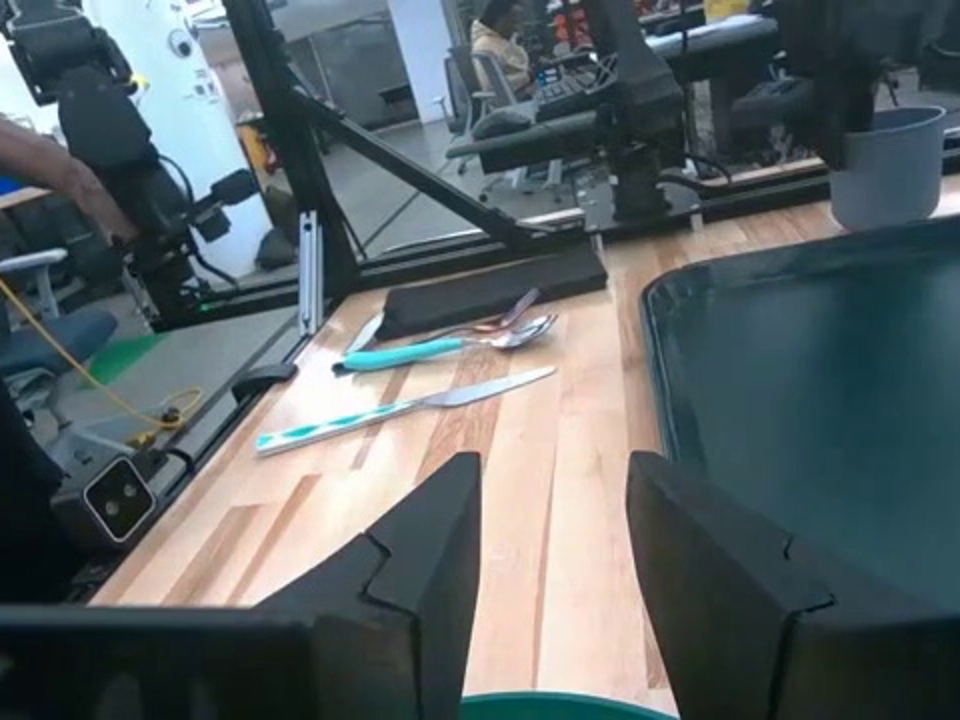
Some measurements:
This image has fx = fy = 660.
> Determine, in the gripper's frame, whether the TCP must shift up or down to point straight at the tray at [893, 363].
You'd move down.
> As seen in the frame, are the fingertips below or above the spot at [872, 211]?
The fingertips appear below the spot at [872, 211] in the frame.
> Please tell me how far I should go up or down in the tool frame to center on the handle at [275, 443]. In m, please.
It's 0.168 meters down in the gripper's frame.
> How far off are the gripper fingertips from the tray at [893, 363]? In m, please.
I'd put it at 0.361 meters.
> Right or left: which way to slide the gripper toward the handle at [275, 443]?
From what I can see, left.
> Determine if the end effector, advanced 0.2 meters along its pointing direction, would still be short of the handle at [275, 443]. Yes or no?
yes
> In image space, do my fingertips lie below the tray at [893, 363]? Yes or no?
Yes.
